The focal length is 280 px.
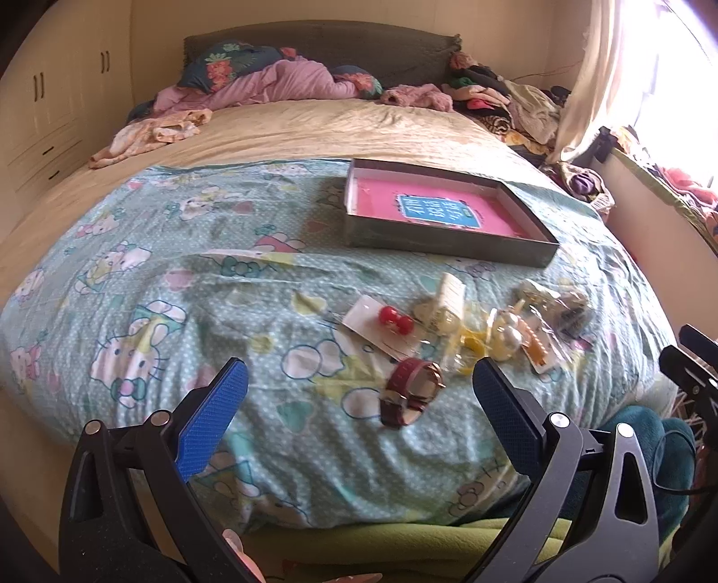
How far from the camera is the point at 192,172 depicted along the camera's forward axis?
0.462m

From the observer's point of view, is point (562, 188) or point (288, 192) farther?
point (562, 188)

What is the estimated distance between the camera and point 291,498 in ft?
0.531

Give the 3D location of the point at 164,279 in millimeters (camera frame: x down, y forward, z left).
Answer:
(-7, 246, 209)

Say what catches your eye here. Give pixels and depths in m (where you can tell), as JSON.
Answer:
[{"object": "orange hair clip", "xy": [536, 348], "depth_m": 0.220}, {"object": "white clip", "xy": [451, 292], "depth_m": 0.239}, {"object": "red watch", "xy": [410, 395]}]

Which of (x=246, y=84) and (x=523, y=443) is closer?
(x=523, y=443)

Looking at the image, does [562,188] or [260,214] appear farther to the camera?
[562,188]

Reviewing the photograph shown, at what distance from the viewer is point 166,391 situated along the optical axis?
0.180m

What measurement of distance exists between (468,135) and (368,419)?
1073 mm

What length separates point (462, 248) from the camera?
314 millimetres

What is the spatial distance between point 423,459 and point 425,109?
1.540 m

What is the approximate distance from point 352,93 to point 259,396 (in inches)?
62.62

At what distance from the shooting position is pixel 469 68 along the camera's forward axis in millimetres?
1422

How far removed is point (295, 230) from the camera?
335mm

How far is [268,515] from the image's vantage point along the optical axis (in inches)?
6.19

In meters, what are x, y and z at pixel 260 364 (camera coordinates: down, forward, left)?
(0.063, 0.205, 0.077)

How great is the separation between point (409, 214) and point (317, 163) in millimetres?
240

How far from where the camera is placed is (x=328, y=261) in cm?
28.0
